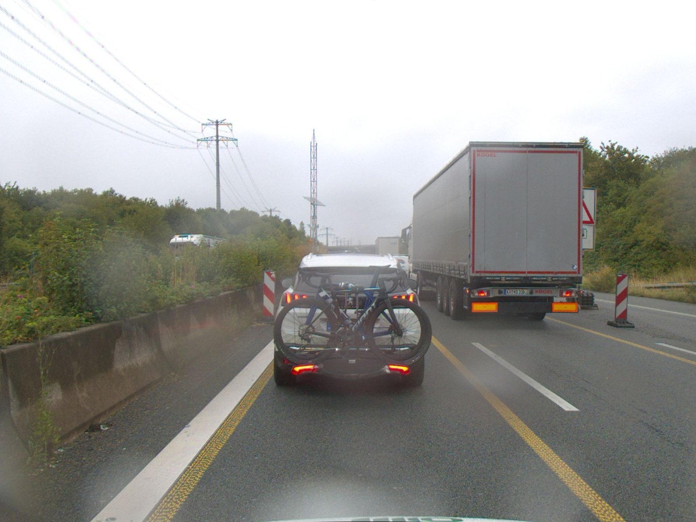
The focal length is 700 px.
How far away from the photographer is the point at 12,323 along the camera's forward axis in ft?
19.8

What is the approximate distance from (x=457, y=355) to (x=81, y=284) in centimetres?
607

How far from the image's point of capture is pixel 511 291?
1525cm

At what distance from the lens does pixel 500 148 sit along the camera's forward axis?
15027 millimetres

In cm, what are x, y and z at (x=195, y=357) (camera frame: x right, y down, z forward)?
(-223, 135, 1040)

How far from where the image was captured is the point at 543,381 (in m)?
9.00

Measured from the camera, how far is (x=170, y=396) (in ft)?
26.0

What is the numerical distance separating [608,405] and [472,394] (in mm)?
1467

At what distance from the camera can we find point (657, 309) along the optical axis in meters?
21.7

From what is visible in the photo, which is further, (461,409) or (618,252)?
(618,252)

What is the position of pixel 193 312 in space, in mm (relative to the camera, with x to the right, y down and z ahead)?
(-2427, 776, 11138)

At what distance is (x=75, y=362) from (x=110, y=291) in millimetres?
1479

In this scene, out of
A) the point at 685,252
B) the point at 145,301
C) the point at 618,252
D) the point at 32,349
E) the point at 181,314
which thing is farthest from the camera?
the point at 618,252

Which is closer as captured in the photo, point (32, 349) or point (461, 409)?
point (32, 349)

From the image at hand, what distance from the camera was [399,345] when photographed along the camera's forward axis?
25.8ft

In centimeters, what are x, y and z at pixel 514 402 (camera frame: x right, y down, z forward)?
(184, 148, 768)

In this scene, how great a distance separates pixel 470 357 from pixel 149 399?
204 inches

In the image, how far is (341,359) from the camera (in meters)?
7.10

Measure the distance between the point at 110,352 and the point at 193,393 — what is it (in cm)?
119

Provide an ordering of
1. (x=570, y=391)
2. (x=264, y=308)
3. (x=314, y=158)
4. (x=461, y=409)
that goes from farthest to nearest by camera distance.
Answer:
(x=314, y=158) > (x=264, y=308) > (x=570, y=391) > (x=461, y=409)

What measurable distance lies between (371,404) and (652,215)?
38.2m

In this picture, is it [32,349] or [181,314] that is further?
[181,314]

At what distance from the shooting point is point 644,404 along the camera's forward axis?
7499 millimetres
